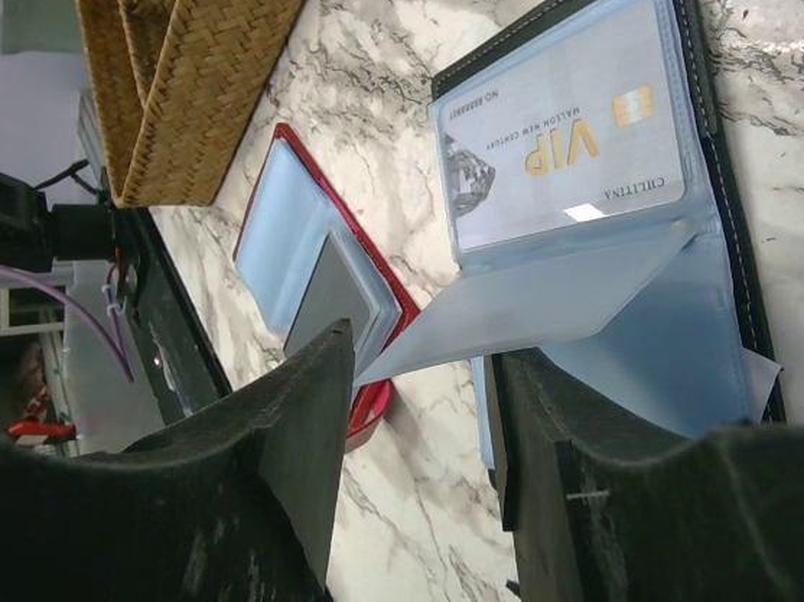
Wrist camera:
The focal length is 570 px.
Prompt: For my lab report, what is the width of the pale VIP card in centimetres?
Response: 5

